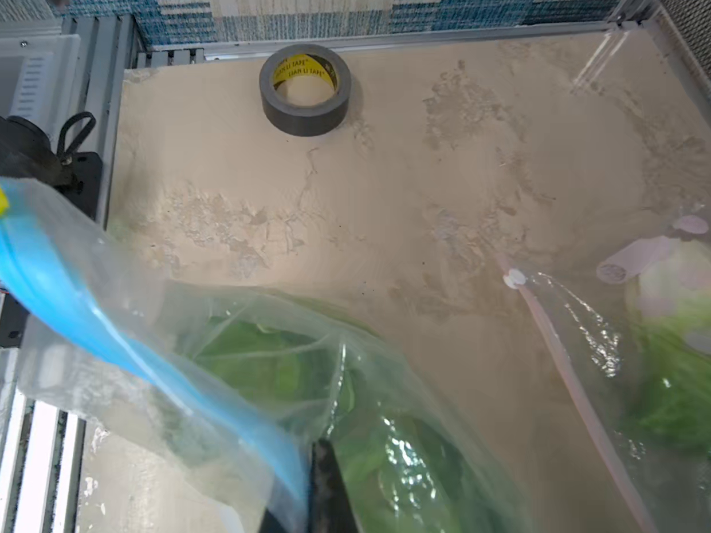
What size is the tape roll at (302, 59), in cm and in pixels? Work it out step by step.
Real size ≈ 11.1 cm
Edge pixels: (305, 44), (305, 135)
Size in pixels = 135 − 44 = 91 px
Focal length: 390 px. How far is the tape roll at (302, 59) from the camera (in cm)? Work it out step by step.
Depth = focal length × real size ÷ size in pixels = 390 × 11.1 ÷ 91 = 47.6 cm
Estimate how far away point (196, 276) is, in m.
0.386
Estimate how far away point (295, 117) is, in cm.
43.3
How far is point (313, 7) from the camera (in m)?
0.543
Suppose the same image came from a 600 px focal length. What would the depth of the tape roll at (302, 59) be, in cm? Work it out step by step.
Depth = focal length × real size ÷ size in pixels = 600 × 11.1 ÷ 91 = 73.2 cm
